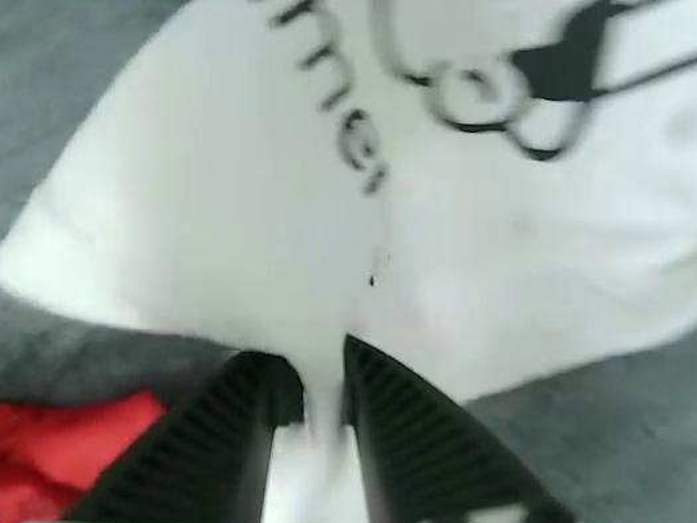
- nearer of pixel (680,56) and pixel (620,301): pixel (680,56)
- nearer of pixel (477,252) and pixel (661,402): pixel (477,252)
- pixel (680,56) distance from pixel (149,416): 7.2 in
